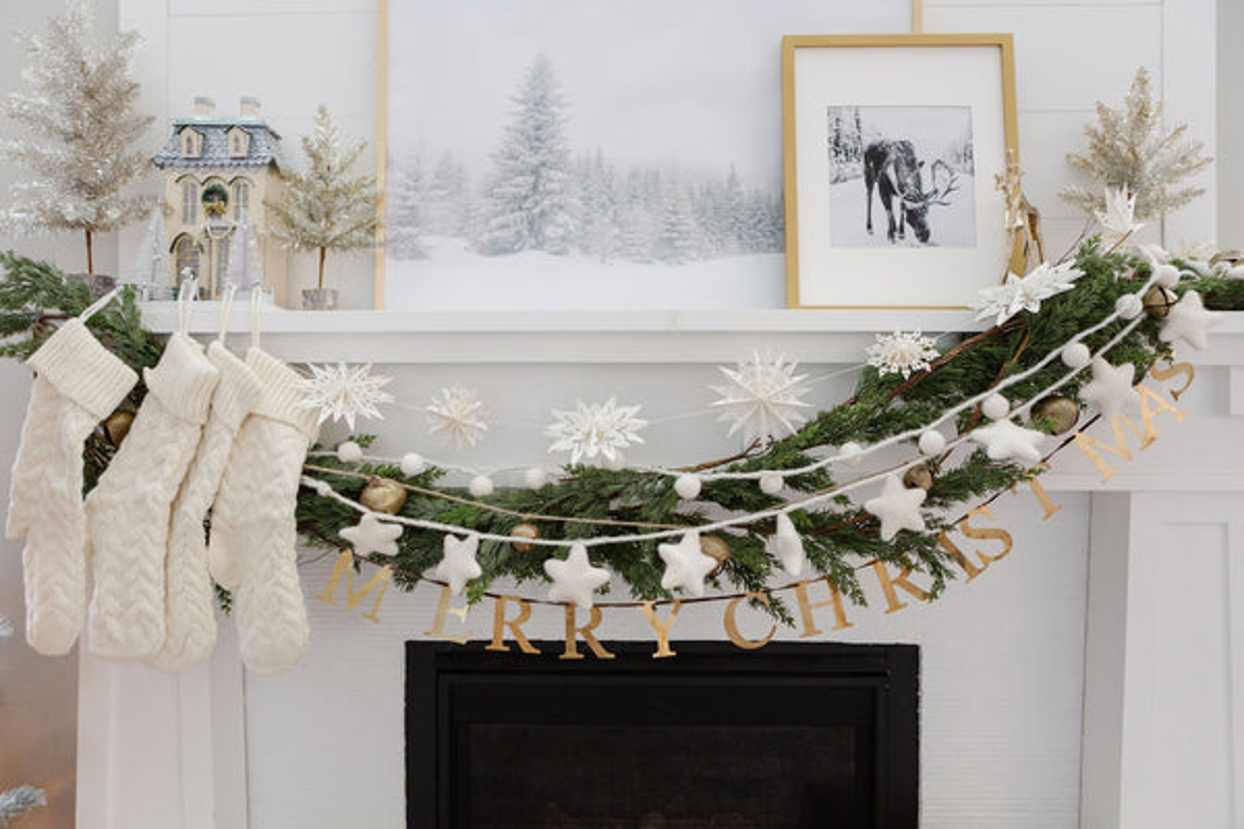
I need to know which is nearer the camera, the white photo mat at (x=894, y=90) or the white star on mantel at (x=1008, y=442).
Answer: The white star on mantel.
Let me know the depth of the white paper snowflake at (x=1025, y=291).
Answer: Roughly 136 cm.
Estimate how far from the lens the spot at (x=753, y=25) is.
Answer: Roughly 170 cm.
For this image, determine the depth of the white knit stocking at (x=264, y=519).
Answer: Roughly 139 cm.
